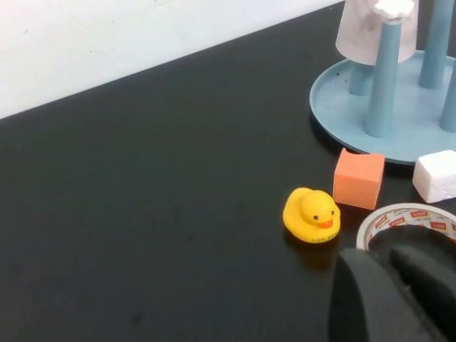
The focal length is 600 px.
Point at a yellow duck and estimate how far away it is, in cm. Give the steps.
Location: (310, 212)
Edges: (306, 240), (318, 191)
Span in the image = √((318 - 306)² + (240 - 191)²) = 50 px
Physical span ≈ 4.3 cm
Distance from the camera = focal length · physical span / span in the image = 600 · 4.3 / 50 = 51.6 cm
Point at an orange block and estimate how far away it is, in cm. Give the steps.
Location: (358, 174)
Edges: (353, 205), (362, 154)
Span in the image = √((362 - 353)² + (205 - 154)²) = 52 px
Physical span ≈ 4.8 cm
Distance from the camera = focal length · physical span / span in the image = 600 · 4.8 / 52 = 55.4 cm
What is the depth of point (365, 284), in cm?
9.7
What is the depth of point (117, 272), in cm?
50.5
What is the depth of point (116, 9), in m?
0.693
